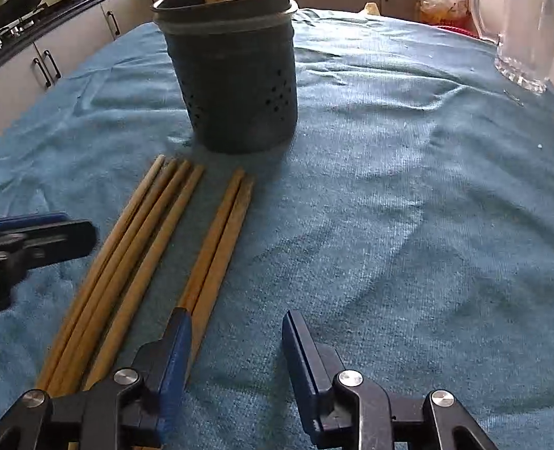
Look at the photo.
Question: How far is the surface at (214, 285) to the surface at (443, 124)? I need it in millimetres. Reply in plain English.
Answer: The Euclidean distance from the surface at (214, 285) to the surface at (443, 124) measures 205 mm.

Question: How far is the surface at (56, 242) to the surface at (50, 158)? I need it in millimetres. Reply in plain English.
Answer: The Euclidean distance from the surface at (56, 242) to the surface at (50, 158) measures 169 mm.

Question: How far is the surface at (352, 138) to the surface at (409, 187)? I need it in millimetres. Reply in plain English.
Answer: The Euclidean distance from the surface at (352, 138) to the surface at (409, 187) measures 55 mm.

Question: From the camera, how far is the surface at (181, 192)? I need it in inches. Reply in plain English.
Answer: The surface at (181, 192) lies at roughly 7.0 in from the camera.

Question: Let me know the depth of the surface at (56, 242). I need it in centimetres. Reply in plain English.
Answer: The surface at (56, 242) lies at roughly 11.5 cm from the camera.

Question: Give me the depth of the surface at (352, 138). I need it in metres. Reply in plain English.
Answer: The surface at (352, 138) has a depth from the camera of 0.205 m.

